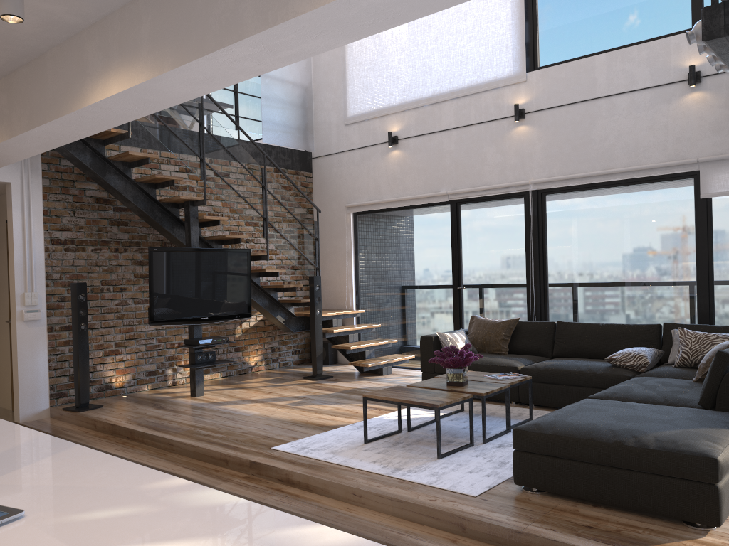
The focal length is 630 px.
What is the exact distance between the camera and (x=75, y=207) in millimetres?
6347

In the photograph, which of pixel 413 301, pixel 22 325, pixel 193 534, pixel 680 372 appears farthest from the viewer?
pixel 413 301

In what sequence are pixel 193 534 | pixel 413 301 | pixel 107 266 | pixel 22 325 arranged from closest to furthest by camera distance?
pixel 193 534 < pixel 22 325 < pixel 107 266 < pixel 413 301

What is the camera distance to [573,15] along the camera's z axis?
644cm

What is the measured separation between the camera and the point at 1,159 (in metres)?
5.13

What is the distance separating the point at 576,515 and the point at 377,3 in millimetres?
2473

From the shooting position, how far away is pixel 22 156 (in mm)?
5019

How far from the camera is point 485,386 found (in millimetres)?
4585

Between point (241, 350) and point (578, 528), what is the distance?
18.4 feet

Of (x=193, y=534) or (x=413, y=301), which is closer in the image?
(x=193, y=534)

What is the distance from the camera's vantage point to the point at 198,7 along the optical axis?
9.62 feet

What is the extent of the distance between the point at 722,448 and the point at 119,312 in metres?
5.69

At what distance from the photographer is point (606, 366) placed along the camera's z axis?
5.20 metres

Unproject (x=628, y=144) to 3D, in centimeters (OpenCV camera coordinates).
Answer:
(254, -133, 606)

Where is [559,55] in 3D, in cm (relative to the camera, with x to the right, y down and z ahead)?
(203, -236, 655)

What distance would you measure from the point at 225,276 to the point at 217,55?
151 inches

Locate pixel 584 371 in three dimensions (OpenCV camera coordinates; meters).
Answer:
(1.80, 0.73, 5.18)

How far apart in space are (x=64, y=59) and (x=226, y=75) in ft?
4.40

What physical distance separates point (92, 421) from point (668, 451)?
4661mm

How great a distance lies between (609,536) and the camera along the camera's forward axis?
2786 mm

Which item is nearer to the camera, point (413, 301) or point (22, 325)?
point (22, 325)

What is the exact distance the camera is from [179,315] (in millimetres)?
6156
